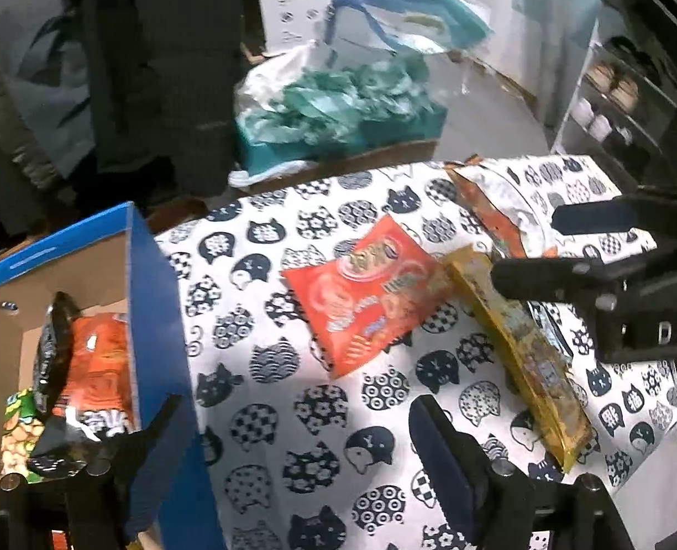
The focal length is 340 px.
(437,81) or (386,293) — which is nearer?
(386,293)

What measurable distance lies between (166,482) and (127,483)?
0.066ft

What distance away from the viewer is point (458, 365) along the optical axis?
0.911 feet

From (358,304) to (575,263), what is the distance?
17.1 centimetres

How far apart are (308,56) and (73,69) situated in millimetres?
408

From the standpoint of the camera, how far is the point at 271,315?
0.276m

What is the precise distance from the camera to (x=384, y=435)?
23.6cm

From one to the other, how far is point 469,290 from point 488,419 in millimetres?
115

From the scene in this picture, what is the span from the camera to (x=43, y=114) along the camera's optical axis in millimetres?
321

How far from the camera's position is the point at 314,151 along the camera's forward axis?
462mm

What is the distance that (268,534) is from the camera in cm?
18.4

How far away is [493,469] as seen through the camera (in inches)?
2.76

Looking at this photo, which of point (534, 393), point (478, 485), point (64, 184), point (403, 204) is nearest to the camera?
point (478, 485)

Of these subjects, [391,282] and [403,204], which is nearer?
[391,282]

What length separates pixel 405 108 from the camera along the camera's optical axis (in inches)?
17.31

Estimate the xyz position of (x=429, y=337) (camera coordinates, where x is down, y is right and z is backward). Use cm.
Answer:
(5.4, 8.2, -29.1)

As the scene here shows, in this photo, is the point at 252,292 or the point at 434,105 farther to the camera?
the point at 434,105

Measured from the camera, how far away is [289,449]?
216 mm

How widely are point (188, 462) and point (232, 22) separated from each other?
0.474 m

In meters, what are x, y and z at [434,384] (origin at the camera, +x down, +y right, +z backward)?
(0.089, 0.082, -0.266)

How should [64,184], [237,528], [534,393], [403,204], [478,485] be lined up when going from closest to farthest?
[478,485], [237,528], [534,393], [403,204], [64,184]

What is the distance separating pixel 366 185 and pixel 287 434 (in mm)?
265

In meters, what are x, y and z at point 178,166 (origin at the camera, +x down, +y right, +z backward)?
(-0.152, -0.210, -0.404)
